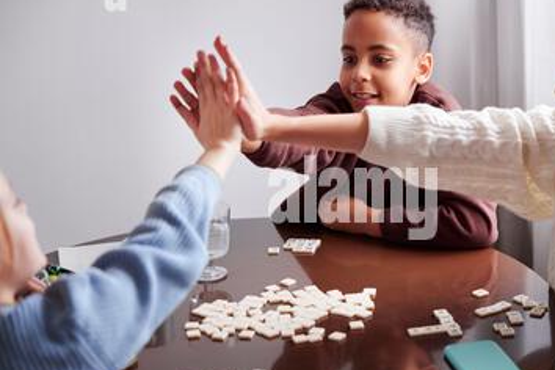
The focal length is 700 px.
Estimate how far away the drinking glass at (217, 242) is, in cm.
152.0
